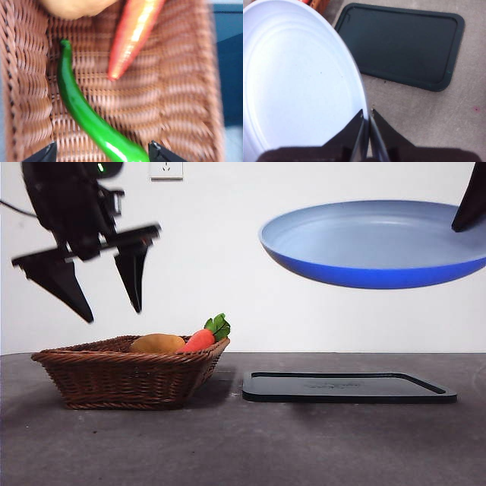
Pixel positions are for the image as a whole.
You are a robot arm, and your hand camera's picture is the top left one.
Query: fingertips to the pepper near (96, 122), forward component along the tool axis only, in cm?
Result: Roughly 6.4 centimetres.
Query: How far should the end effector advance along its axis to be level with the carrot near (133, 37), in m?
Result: 0.105 metres along the approach axis.
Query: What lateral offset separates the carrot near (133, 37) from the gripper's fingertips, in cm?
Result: Approximately 3.1 centimetres to the right.
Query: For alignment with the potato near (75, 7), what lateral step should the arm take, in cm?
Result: Estimate: 2.5 centimetres to the left.
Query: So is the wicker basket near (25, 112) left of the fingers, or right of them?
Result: The wicker basket near (25, 112)? left.
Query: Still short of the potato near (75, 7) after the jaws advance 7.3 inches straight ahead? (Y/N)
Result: N.
